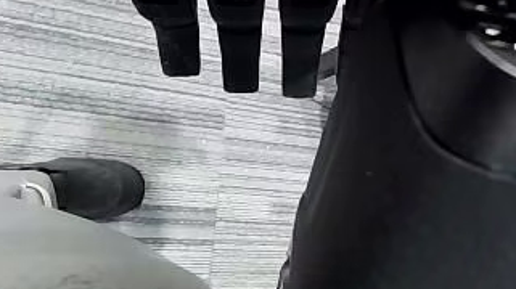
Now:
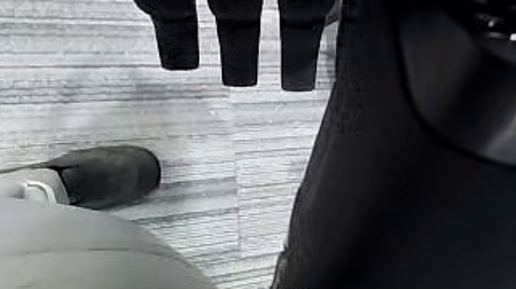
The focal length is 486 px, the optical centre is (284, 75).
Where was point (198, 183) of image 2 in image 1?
[179, 210]
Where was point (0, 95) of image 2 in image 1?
[3, 92]
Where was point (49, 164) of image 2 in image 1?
[37, 166]
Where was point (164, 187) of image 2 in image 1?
[145, 207]
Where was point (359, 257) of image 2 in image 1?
on the gripper
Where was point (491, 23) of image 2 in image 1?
on the gripper
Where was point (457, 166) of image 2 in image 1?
on the gripper
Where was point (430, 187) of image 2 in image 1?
on the gripper
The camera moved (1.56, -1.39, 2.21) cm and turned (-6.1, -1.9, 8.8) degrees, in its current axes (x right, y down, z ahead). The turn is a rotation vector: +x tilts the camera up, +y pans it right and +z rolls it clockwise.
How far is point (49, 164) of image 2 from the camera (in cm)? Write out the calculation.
In image 1: (37, 166)
Lens distortion: small
Without the rotation = (37, 166) rotated by (6.1, 1.9, -8.8) degrees = (73, 147)
Disparity in x = 73 - 49 = 24 px
Pixels from centre = 73 - 284 = -211 px
Depth = (focal length × move right - pixels from centre × move ahead) / disparity = (486 × 1.56 - (-211) × 2.21) / 24 = (758.16 - (-466.31)) / 24 = 1224.47 / 24 = 51.0 cm
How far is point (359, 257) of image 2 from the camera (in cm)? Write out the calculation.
In image 1: it moves with the camera, so can't triangulate
Depth by eye ≈ 7.0 cm
